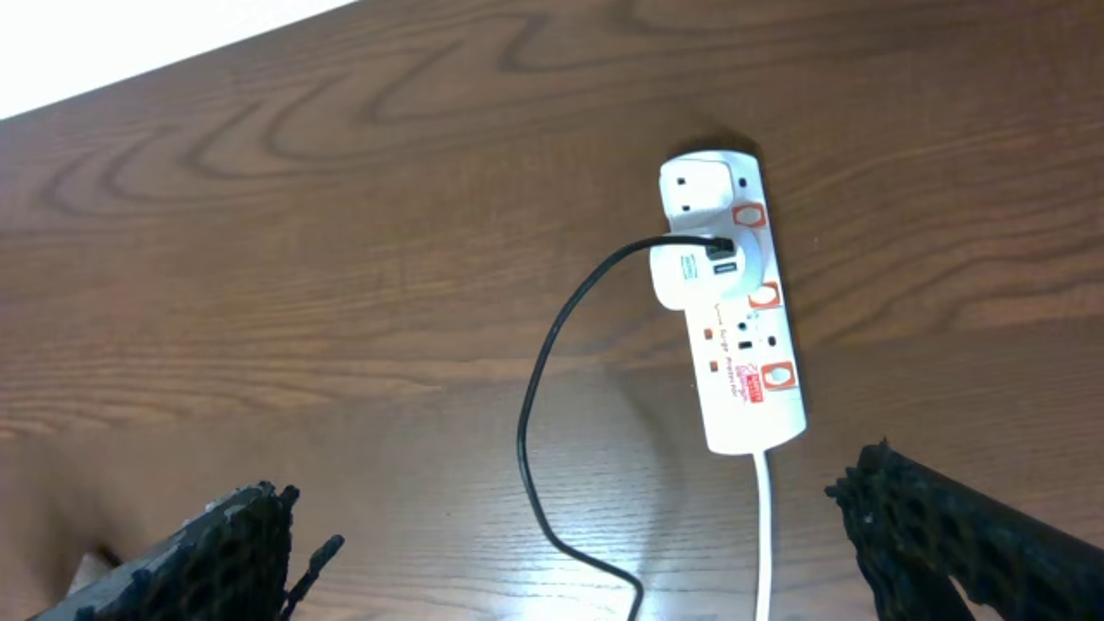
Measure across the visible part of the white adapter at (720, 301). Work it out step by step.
True size: about 20.6 cm
Edges: (693, 154), (749, 452)
Apparent size = sqrt((749 - 693)^2 + (452 - 154)^2) = 303 px
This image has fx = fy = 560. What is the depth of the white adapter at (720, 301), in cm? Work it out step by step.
Distance = focal length * true size / apparent size = 560 * 20.6 / 303 = 38.1 cm
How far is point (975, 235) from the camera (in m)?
0.365
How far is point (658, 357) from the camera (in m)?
0.416
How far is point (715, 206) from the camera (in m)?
0.379
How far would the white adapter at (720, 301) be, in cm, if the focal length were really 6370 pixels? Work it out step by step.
Distance = focal length * true size / apparent size = 6370 * 20.6 / 303 = 433.1 cm
